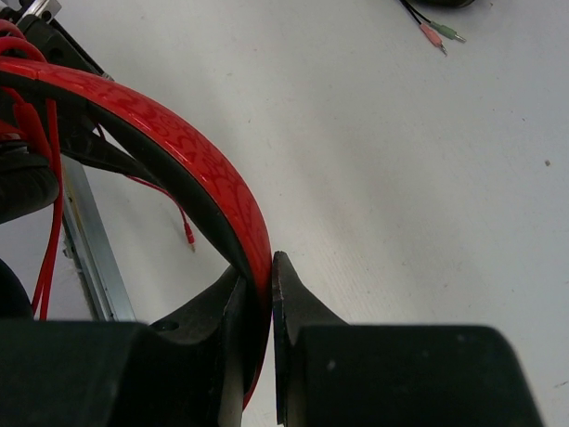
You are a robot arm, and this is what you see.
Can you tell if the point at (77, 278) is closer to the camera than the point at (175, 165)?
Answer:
No
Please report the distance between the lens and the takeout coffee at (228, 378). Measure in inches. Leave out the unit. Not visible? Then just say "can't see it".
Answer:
can't see it
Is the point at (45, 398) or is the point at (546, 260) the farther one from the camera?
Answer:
point at (546, 260)
